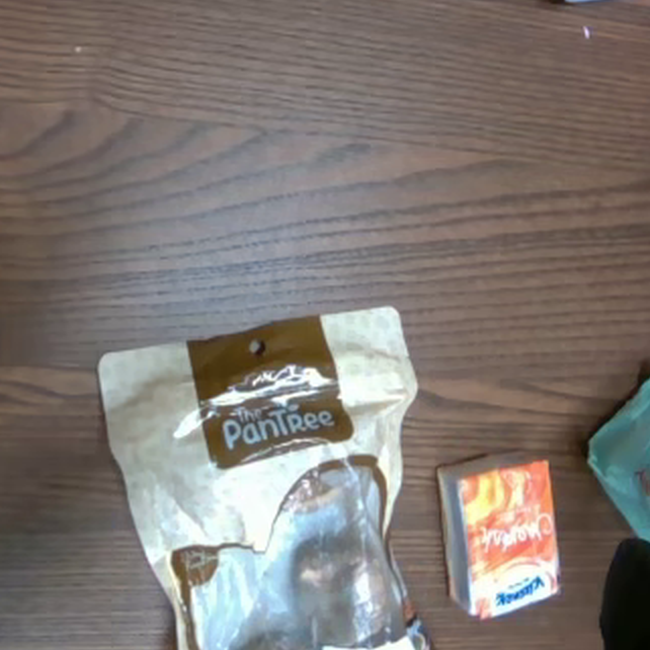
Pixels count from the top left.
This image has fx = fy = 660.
The red packet at (495,486) measures 5.4 centimetres across.
The true length of the red packet at (495,486), not its pixel size, is 8.0 centimetres.
The camera is separated from the red packet at (495,486) by 33.2 centimetres.
